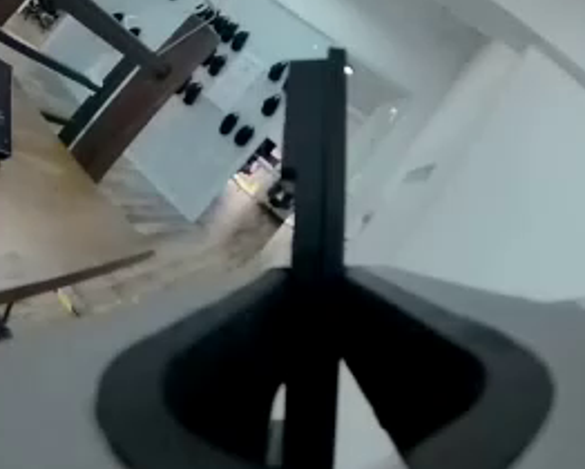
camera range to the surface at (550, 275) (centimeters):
123
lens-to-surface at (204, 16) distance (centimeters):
326
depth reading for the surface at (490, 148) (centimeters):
126
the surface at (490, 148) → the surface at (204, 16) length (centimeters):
349
